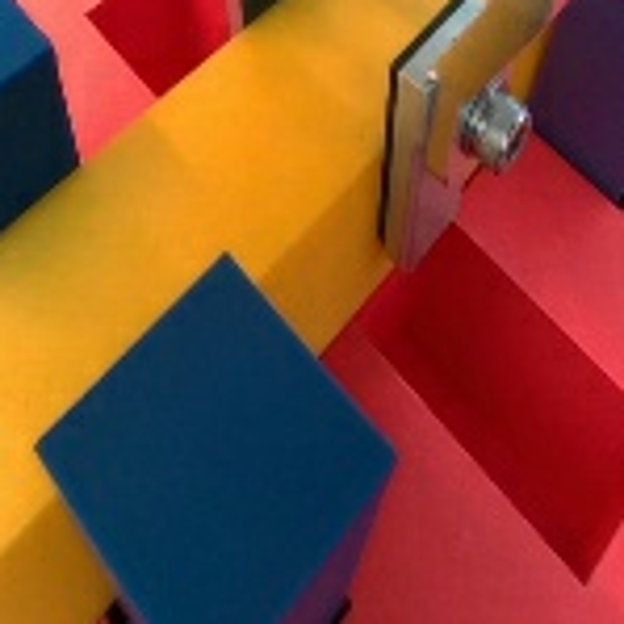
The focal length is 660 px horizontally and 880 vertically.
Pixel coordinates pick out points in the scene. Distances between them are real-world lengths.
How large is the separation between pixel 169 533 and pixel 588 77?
5.14 inches

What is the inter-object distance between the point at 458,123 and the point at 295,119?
0.032 m

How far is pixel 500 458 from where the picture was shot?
18.5 centimetres

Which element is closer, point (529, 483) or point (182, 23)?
point (529, 483)

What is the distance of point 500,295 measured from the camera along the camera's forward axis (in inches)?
6.32

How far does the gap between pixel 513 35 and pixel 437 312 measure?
3.46 inches

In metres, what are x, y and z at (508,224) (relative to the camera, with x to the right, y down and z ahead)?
(0.049, -0.016, 0.161)

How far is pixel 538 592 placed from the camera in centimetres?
12.7

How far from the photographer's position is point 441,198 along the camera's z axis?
0.421ft

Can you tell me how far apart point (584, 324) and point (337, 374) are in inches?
2.32

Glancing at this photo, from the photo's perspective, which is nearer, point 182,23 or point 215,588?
point 215,588

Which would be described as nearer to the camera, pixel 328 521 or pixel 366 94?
pixel 328 521

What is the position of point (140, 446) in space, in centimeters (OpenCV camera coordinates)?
(-2.0, 1.2, 7.7)

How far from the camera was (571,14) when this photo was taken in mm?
150

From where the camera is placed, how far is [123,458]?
0.076m

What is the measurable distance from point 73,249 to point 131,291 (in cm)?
1.3

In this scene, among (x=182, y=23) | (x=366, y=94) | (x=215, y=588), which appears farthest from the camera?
(x=182, y=23)

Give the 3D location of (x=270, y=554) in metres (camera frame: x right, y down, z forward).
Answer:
(-0.005, 0.020, 0.073)

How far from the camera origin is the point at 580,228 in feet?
0.532

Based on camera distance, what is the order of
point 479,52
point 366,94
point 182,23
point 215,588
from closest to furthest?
point 215,588
point 479,52
point 366,94
point 182,23

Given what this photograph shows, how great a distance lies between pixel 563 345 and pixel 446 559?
51 millimetres

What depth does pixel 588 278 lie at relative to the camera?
15.6 centimetres

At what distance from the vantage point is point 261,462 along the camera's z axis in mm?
77
